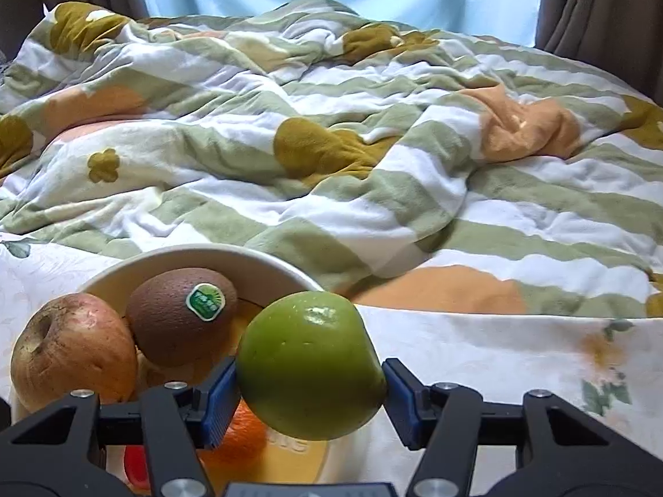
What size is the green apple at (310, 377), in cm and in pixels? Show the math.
Actual size ~ 4.5 cm
Edges: (279, 299), (334, 437)
Size in pixels = sqrt((334 - 279)**2 + (437 - 299)**2) = 149 px
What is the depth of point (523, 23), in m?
1.040
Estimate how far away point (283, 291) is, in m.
0.234
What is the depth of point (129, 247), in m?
0.547
